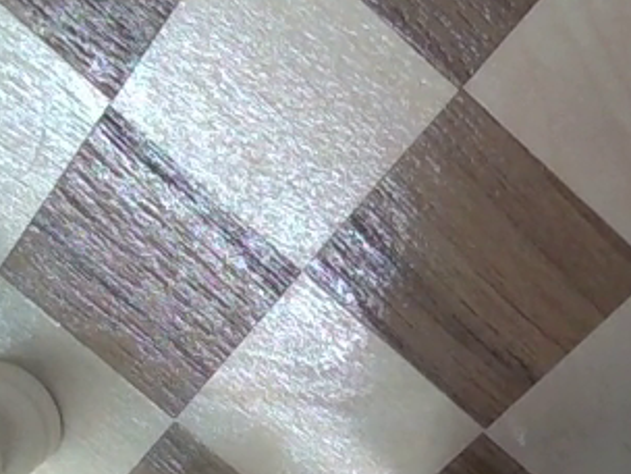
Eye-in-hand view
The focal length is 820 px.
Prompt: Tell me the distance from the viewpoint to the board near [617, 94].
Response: 3.3in.

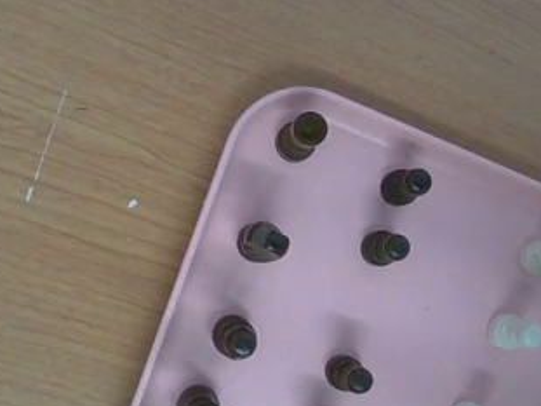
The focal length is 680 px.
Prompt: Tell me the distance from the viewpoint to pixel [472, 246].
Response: 12.0in.

